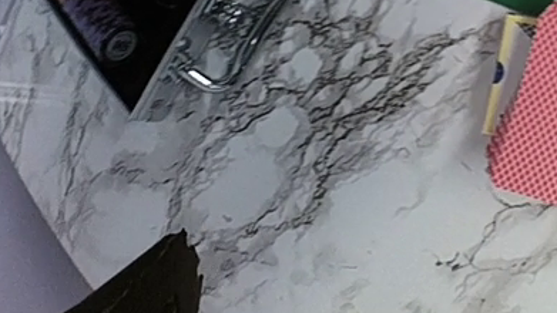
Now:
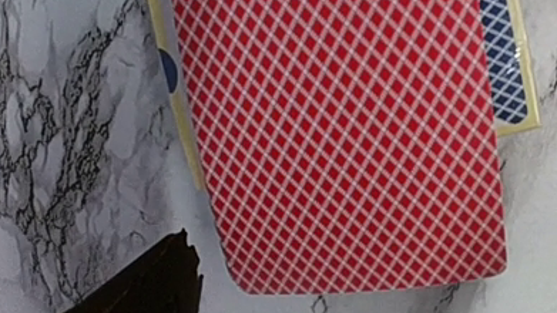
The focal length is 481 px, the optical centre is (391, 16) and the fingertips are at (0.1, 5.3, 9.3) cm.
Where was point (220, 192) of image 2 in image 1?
[507, 136]
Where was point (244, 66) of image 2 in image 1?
[546, 89]
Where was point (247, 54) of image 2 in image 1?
[549, 85]
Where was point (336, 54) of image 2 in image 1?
out of view
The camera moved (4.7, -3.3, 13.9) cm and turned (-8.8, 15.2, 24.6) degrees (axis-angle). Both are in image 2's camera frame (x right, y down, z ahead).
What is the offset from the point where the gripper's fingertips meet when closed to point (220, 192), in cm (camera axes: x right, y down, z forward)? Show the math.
In image 1: (507, 136)
Lens distortion: too large to triangulate
Depth by eye ≈ 9.7 cm
Right of the camera ≈ -3.8 cm
Down from the camera ≈ 3.9 cm
Offset = (right, down, depth) - fingertips = (-3.8, 3.9, 9.7) - (0.1, 5.3, 9.3) = (-3.9, -1.4, 0.4) cm
Between the fingers? maybe
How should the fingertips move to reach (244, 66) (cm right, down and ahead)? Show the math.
In image 1: (546, 89)
Lens distortion: too large to triangulate
Depth by eye ≈ 9.4 cm
Right of the camera = (x - centre x) * depth / focal length = (244 - 391) * 9.4 / 481 = -2.9 cm
Down from the camera = (y - centre y) * depth / focal length = (66 - 16) * 9.4 / 481 = 1.0 cm
Offset = (right, down, depth) - fingertips = (-2.9, 1.0, 9.4) - (0.1, 5.3, 9.3) = (-3.0, -4.3, 0.1) cm
Between the fingers? no
